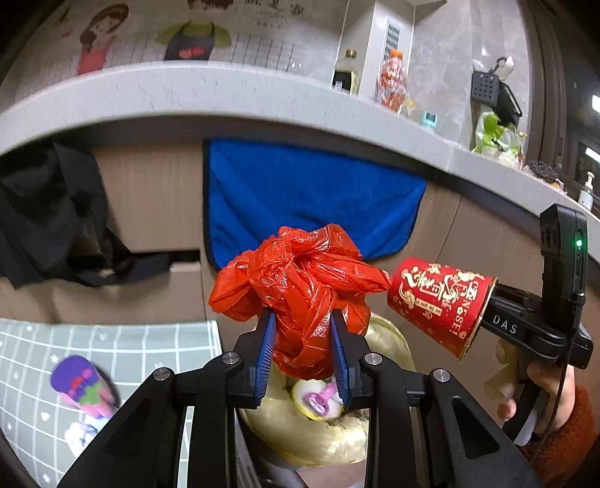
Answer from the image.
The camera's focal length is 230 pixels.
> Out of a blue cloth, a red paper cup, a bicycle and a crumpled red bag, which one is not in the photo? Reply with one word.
Bicycle
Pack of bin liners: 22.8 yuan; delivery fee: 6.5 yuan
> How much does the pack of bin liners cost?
22.8 yuan
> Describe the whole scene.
A close view past two dark gripper fingers shows a crumpled red plastic bag above a bin with a pale yellow liner. On the right, a hand works a second black gripper that holds a red paper cup with gold designs. Behind them are wood-look cabinets with a blue cloth and a dark cloth hanging down, under a pale counter with bottles and other items on it.
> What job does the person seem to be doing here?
Throwing away trash
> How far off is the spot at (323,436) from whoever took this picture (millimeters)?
~200 millimetres.
